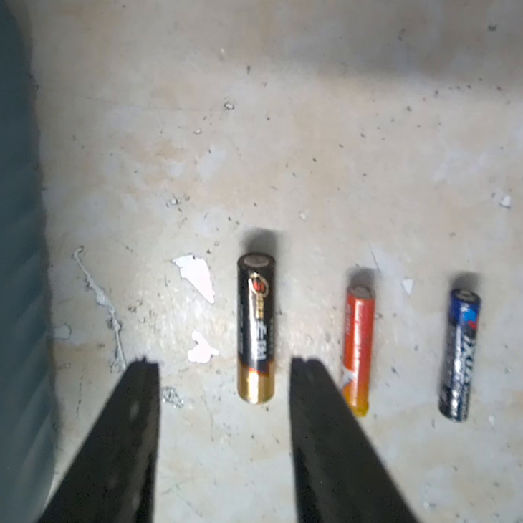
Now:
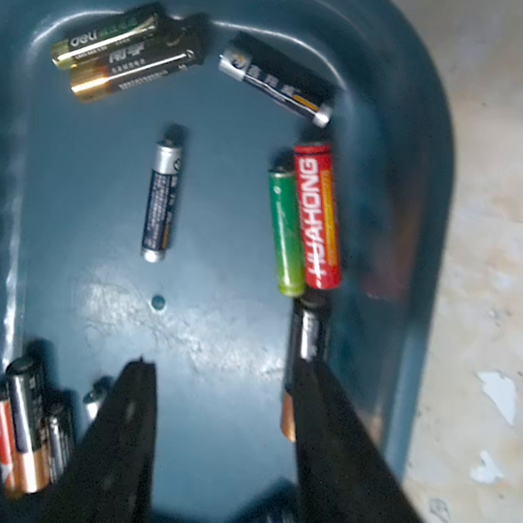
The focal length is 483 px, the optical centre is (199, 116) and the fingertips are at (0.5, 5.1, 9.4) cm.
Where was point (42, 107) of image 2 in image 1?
out of view
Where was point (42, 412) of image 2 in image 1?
out of view
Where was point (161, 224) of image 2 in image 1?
out of view
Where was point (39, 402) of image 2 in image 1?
out of view
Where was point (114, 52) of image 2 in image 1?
out of view
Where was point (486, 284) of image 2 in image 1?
[162, 174]
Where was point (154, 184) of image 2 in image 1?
out of view
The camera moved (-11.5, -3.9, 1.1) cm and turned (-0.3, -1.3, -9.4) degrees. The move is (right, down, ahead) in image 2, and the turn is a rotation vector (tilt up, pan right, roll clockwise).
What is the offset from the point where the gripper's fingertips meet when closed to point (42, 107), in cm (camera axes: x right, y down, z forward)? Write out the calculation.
Match in image 1: out of view, so can't triangulate
Depth by eye ≈ 19.0 cm
Right of the camera = (x - centre x) · depth / focal length = (42 - 199) · 19.0 / 483 = -6.2 cm
Down from the camera = (y - centre y) · depth / focal length = (107 - 116) · 19.0 / 483 = -0.4 cm
From the fingertips = (right, down, depth) - fingertips = (-6.2, -0.4, 19.0) - (0.5, 5.1, 9.4) = (-6.7, -5.5, 9.6) cm
Between the fingers? no
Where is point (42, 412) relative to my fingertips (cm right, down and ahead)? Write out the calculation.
Match in image 1: out of view, so can't triangulate
Depth by eye ≈ 19.8 cm
Right of the camera ≈ -6.5 cm
Down from the camera ≈ 11.4 cm
From the fingertips = (right, down, depth) - fingertips = (-6.5, 11.4, 19.8) - (0.5, 5.1, 9.4) = (-7.0, 6.3, 10.4) cm
Between the fingers? no
